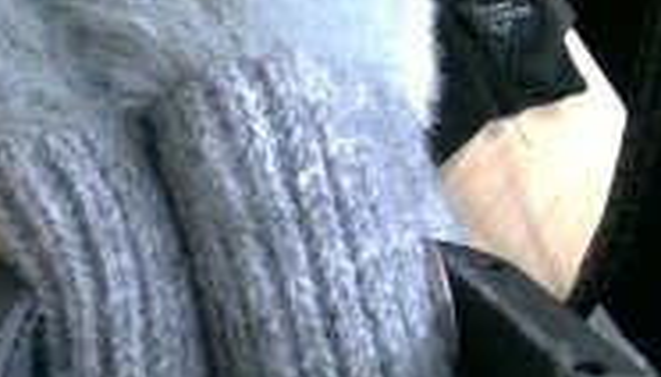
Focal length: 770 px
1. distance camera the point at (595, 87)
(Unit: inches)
About 18.0 inches.
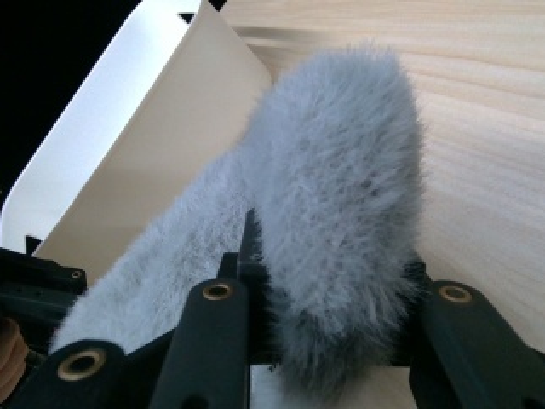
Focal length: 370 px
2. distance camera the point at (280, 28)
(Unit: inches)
About 14.9 inches.
